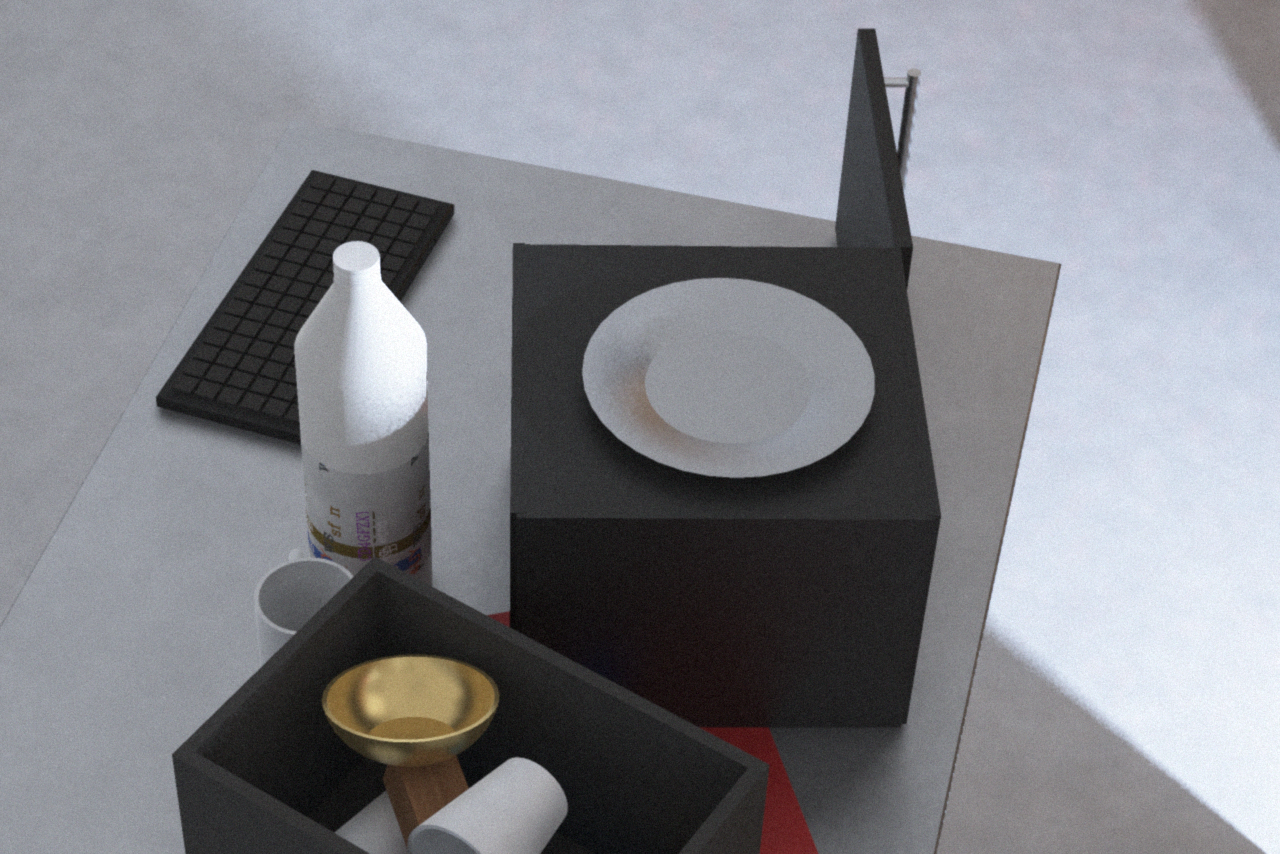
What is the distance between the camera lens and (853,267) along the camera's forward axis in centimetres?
187.9

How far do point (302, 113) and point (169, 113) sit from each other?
17.6 cm

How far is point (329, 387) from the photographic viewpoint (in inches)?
68.55

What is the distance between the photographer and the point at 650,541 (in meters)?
1.71

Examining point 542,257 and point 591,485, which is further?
point 542,257

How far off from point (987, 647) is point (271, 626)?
130.1 centimetres

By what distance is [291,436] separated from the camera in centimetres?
202.4

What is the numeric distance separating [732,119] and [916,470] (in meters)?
1.88

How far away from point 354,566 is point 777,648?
0.31 metres

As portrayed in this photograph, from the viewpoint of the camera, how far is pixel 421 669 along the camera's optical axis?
66.84 inches

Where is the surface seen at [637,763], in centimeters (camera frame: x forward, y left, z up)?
(166.5, 0.2, -21.2)

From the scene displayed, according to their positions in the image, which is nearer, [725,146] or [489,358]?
[489,358]

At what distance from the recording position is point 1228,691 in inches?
112.78

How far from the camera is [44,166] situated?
11.277 ft

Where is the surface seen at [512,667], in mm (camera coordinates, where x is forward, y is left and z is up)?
(1682, 81, -153)

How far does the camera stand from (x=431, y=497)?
1995 millimetres

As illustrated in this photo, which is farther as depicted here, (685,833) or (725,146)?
(725,146)

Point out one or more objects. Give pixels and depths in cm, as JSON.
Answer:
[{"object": "bowl", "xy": [410, 708], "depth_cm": 169.1}, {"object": "plate", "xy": [728, 377], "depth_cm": 178.6}]
